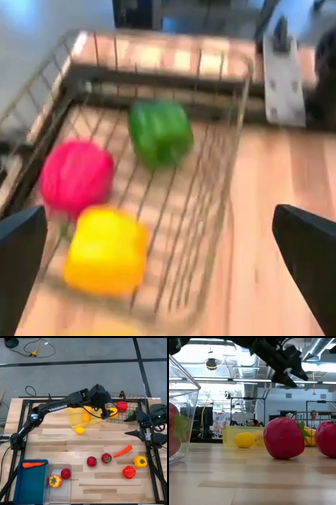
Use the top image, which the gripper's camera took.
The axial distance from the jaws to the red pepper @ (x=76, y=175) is 201 millimeters.
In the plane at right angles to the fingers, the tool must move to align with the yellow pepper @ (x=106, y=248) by 33 millimeters to the left and 103 millimeters down.
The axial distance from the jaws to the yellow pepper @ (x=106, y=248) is 133 millimeters.
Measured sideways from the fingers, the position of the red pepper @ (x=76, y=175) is 67 millimeters to the left.
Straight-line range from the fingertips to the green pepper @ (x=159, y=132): 248 millimeters.
